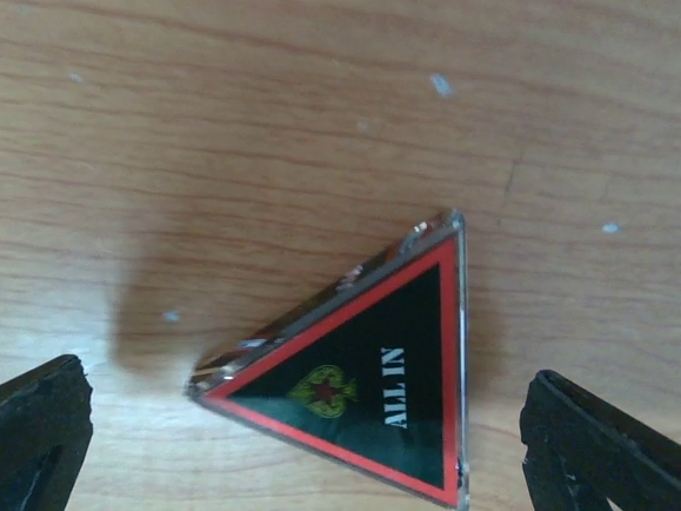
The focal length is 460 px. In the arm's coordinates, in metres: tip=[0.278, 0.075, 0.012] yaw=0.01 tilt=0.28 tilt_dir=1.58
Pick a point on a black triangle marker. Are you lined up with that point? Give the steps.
Black triangle marker: at (355, 378)
Where the gripper would land: (311, 382)
Error right in the image ≈ 0.009 m
Error up in the image ≈ 0.001 m
Image right, in the arm's axes = (cos(yaw), sin(yaw)) = (cos(0.01), sin(0.01)) = (1.000, 0.010)
Image up, in the arm's axes = (-sin(yaw), cos(yaw)) = (-0.010, 1.000)
Move = error right · image right + error up · image up = 0.009 · (1.000, 0.010) + 0.001 · (-0.010, 1.000) = (0.009, 0.001) m
New position = tip + move = (0.278, 0.075) + (0.009, 0.001) = (0.287, 0.076) m
Length of the move = √(0.009² + 0.001²) = 0.009 m
Lined up (within 0.02 m)? 0.009 < 0.02, so yes
